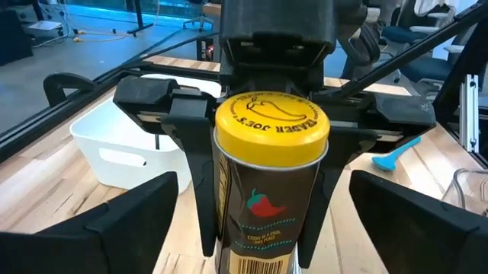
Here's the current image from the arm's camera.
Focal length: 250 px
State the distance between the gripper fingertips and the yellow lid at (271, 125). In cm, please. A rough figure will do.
3
